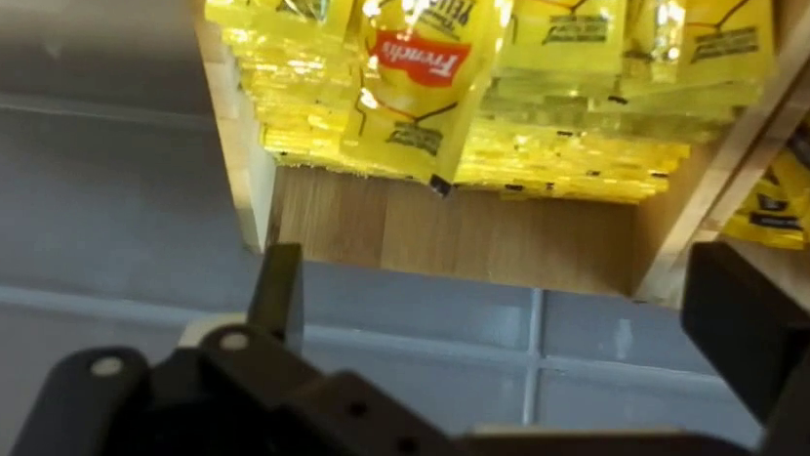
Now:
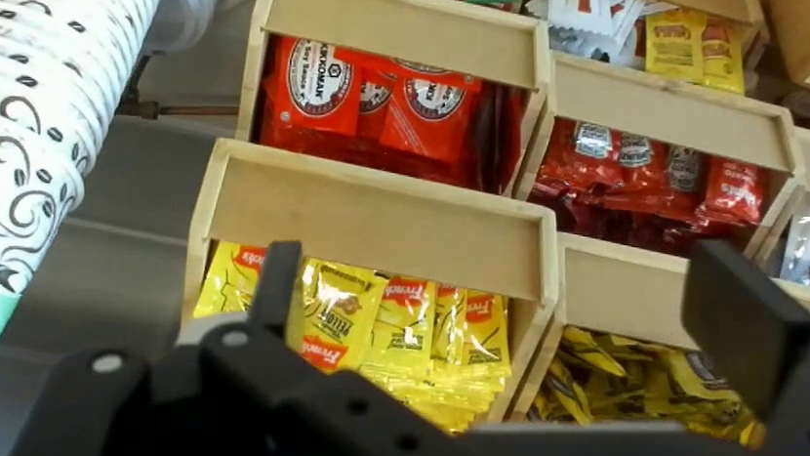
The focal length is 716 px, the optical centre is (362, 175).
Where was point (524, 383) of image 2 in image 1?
[795, 88]
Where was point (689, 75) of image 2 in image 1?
out of view
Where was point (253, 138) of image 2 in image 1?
out of view
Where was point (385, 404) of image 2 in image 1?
on the gripper
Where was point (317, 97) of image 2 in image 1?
out of view
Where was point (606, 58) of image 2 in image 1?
out of view
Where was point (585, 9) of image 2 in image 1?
out of view
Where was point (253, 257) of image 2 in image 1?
out of view
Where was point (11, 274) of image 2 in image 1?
out of view
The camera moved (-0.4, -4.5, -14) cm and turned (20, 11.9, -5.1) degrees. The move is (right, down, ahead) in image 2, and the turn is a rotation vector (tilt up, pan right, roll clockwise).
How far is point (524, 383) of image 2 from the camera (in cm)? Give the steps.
Match in image 1: (795, 88)
Lens distortion: small
Corrected for the turn = (795, 88) rotated by (-20, -11.9, 5.1) degrees = (614, 368)
Parallax in x = 614 − 524 = 90 px
Pixels from centre = 614 − 362 = 252 px
Depth = (focal length × move right − pixels from centre × move ahead) ÷ parallax = (716 × (-0.4) − 252 × (-14)) ÷ 90 = (-286.4 − (-3528)) ÷ 90 = 3241.6 ÷ 90 = 36.0 cm
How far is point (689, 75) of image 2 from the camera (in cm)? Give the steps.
Match in image 1: out of view, so can't triangulate
Estimated depth ≈ 49.4 cm
